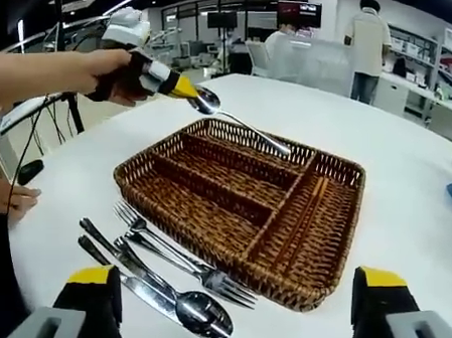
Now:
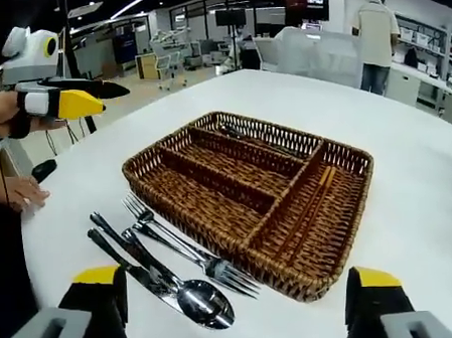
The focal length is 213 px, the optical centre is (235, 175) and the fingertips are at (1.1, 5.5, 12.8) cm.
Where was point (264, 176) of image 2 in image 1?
[257, 186]
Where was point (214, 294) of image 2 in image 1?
[211, 304]
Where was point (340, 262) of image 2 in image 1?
[336, 273]
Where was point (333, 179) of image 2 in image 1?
[325, 190]
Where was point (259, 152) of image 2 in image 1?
[253, 161]
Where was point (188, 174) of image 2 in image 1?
[181, 182]
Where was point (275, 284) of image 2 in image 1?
[272, 295]
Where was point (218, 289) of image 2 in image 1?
[214, 300]
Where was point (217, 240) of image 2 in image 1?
[215, 253]
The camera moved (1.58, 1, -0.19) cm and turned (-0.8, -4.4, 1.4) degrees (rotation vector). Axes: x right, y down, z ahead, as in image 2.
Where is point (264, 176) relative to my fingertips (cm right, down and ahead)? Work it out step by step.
Same point in image 1: (257, 186)
Lens distortion: small
Without the rotation = (257, 186) rotated by (0.8, 4.4, -1.4) degrees = (274, 182)
Parallax in x = 274 - 264 = 10 px
Pixels from centre = 274 - 235 = 39 px
Depth = (focal length × move right - pixels from centre × move ahead) / parallax = (213 × 1.58 - 39 × (-0.19)) / 10 = (336.54 - (-7.41)) / 10 = 343.95 / 10 = 34.4 cm
Right of the camera = (x - centre x) × depth / focal length = (264 - 235) × 34.4 / 213 = 4.7 cm
Down from the camera = (y - centre y) × depth / focal length = (176 - 175) × 34.4 / 213 = 0.2 cm
Offset = (right, down, depth) - fingertips = (4.7, 0.2, 34.4) - (1.1, 5.5, 12.8) = (3.6, -5.3, 21.6) cm
Between the fingers? no
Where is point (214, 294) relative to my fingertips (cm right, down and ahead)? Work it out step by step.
Same point in image 1: (211, 304)
Lens distortion: significant, but it mostly cancels in the depth
Without the rotation = (211, 304) rotated by (0.8, 4.4, -1.4) degrees = (231, 300)
Parallax in x = 231 - 214 = 17 px
Pixels from centre = 231 - 235 = -4 px
Depth = (focal length × move right - pixels from centre × move ahead) / parallax = (213 × 1.58 - (-4) × (-0.19)) / 17 = (336.54 - 0.76) / 17 = 335.78 / 17 = 19.8 cm
Right of the camera ≈ -2.1 cm
Down from the camera ≈ 12.5 cm
Offset = (right, down, depth) - fingertips = (-2.1, 12.5, 19.8) - (1.1, 5.5, 12.8) = (-3.2, 7.0, 7.0) cm
Between the fingers? no
